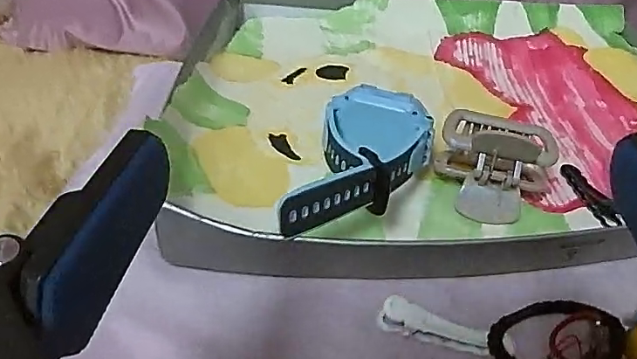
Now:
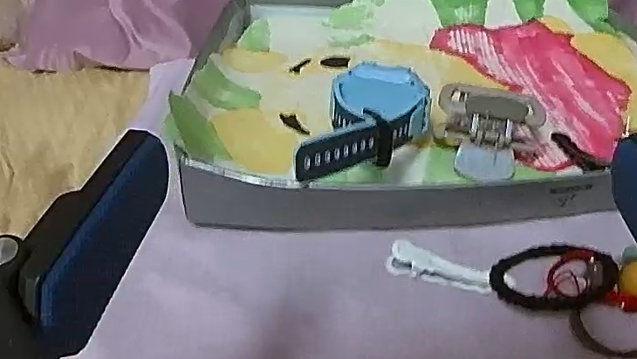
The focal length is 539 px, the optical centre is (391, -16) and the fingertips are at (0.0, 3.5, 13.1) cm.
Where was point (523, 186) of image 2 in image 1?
[530, 242]
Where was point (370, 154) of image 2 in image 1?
[364, 199]
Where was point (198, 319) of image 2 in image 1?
out of view
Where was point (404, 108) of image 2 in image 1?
[404, 146]
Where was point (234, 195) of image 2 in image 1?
[215, 240]
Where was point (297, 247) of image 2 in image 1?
[284, 292]
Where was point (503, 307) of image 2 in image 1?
out of view
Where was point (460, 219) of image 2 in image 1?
[459, 271]
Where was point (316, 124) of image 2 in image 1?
[307, 149]
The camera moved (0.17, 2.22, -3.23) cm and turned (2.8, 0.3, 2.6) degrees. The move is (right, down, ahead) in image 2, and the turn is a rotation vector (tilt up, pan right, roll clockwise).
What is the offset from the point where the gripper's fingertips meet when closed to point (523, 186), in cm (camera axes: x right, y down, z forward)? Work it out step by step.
Match in image 1: (530, 242)
Lens distortion: too large to triangulate
Depth ~ 22.7 cm
Right of the camera ~ 6.0 cm
Down from the camera ~ 9.1 cm
From the fingertips = (right, down, depth) - fingertips = (6.0, 9.1, 22.7) - (0.0, 3.5, 13.1) = (6.0, 5.6, 9.6) cm
Between the fingers? no
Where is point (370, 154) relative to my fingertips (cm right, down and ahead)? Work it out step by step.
Match in image 1: (364, 199)
Lens distortion: too large to triangulate
Depth ~ 23.9 cm
Right of the camera ~ -1.0 cm
Down from the camera ~ 7.8 cm
From the fingertips = (right, down, depth) - fingertips = (-1.0, 7.8, 23.9) - (0.0, 3.5, 13.1) = (-1.0, 4.3, 10.8) cm
Between the fingers? no
